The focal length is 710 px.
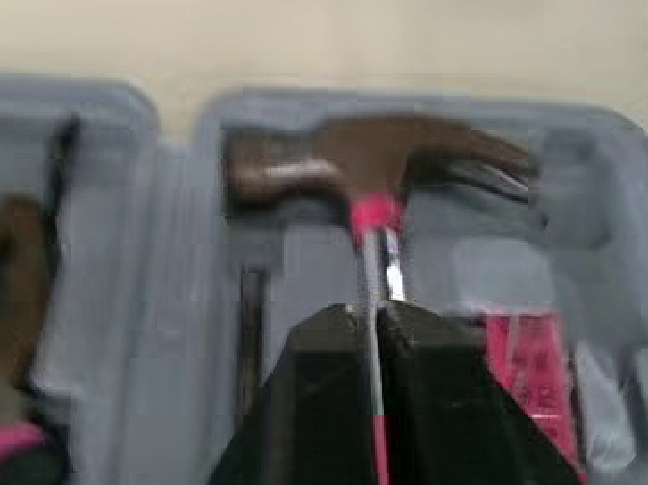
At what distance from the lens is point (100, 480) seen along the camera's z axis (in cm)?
12.9

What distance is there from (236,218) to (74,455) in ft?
0.216

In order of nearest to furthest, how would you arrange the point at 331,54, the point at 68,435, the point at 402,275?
the point at 68,435 → the point at 402,275 → the point at 331,54

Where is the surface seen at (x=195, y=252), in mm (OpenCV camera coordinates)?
(-29, 2, 157)

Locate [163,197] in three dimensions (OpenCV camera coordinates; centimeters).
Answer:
(-3.8, -1.1, 16.5)

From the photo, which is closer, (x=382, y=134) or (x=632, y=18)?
(x=382, y=134)

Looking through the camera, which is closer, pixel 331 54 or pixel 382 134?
pixel 382 134

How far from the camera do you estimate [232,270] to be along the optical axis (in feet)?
0.529

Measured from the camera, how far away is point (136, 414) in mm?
135

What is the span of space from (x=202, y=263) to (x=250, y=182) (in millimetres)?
26

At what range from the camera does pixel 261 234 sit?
0.551ft

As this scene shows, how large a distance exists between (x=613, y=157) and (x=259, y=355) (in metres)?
0.107

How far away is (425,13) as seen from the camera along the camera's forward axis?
228 mm

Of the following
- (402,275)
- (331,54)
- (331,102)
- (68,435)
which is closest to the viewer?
(68,435)

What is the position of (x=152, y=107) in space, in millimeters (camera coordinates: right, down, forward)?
(-43, -34, 177)

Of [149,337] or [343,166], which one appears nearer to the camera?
[149,337]

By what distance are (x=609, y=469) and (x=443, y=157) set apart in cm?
8.0

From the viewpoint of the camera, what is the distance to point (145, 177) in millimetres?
168

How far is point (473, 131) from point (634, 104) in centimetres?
6.7

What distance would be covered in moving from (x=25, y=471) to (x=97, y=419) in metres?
0.016

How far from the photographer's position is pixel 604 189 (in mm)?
186

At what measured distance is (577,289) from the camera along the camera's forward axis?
0.169m

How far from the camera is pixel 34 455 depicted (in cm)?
13.2
